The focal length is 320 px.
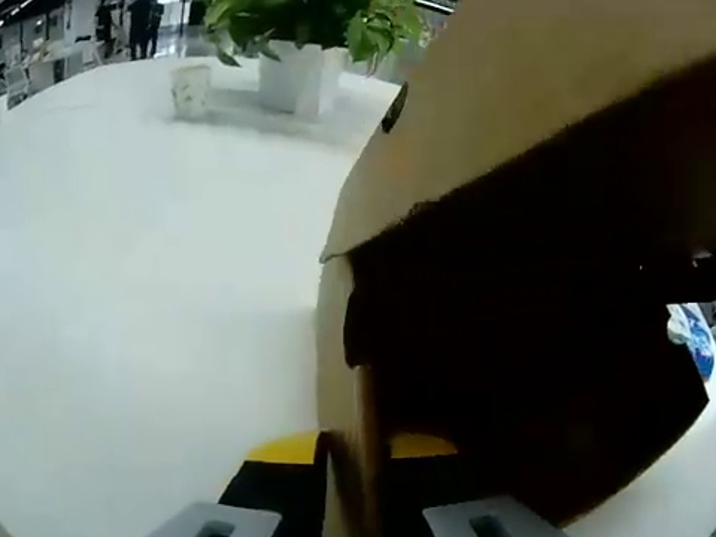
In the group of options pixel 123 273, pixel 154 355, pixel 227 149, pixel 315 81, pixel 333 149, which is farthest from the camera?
pixel 315 81

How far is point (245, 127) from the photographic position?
405 millimetres

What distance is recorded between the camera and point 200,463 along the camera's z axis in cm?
12.1

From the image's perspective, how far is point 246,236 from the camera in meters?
0.244

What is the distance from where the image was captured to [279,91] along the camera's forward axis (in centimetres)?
45.4

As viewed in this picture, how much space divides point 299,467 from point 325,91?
0.538 metres

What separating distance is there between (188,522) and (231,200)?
0.886 feet

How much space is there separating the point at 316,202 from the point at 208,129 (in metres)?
0.236

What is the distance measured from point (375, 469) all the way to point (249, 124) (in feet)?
1.532

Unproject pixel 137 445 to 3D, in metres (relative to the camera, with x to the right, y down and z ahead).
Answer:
(-0.114, 0.090, 0.115)

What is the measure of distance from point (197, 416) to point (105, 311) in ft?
0.339

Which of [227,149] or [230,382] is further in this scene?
[227,149]

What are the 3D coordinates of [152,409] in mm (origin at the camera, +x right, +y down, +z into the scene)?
(-111, 74, 132)

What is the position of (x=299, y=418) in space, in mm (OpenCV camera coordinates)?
(-31, 79, 153)

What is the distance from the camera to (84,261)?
184 mm

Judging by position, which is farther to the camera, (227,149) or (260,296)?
(227,149)

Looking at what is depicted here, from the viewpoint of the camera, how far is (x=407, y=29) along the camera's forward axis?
424 millimetres

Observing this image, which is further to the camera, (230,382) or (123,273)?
(123,273)

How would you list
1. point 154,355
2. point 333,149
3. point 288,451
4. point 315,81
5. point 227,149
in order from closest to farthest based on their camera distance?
1. point 288,451
2. point 154,355
3. point 227,149
4. point 333,149
5. point 315,81

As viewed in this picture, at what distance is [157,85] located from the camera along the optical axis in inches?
21.86

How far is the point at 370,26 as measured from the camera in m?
0.387

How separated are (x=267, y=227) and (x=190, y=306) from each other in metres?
0.100

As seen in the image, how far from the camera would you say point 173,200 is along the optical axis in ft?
0.846
